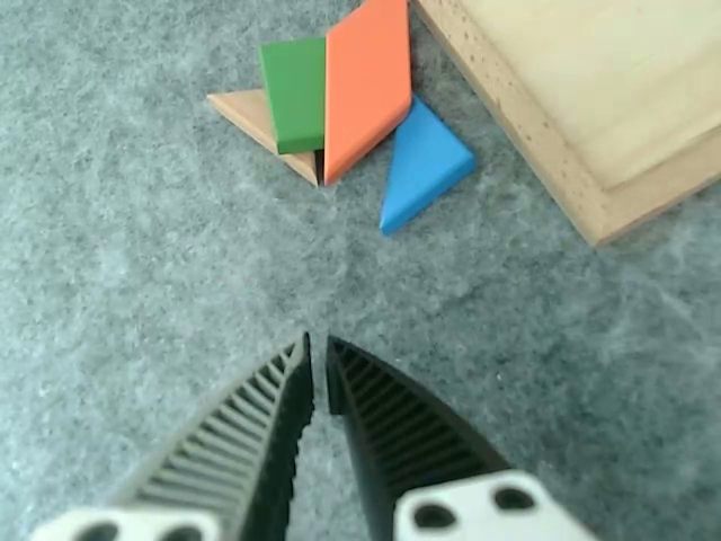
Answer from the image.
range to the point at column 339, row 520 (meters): 0.135
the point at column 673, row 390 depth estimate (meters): 0.126
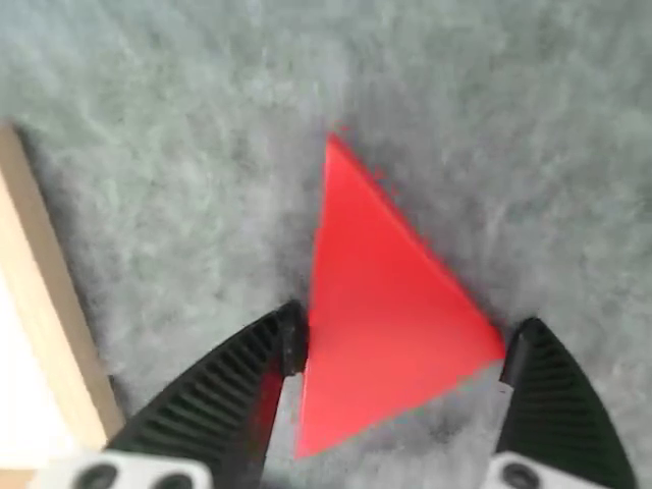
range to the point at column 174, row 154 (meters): 0.100
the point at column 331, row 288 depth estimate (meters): 0.108
